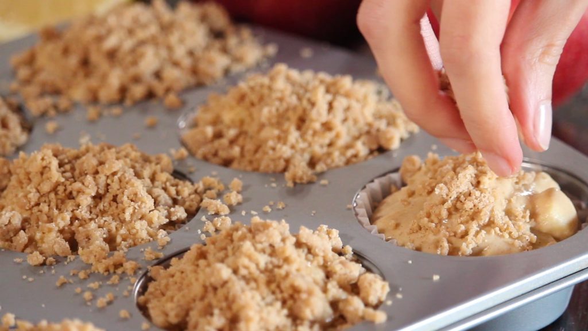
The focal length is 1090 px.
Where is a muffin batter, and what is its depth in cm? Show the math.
Pixel: (474, 208)
Opposite edges: (381, 204), (577, 215)
Apparent size = sqrt((577 - 381)^2 + (215 - 204)^2) = 196 px
True size ≈ 5.9 cm
Distance = focal length * true size / apparent size = 1090 * 5.9 / 196 = 32.8 cm
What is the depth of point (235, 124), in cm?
39.6
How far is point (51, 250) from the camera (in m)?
0.328
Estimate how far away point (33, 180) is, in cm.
34.3
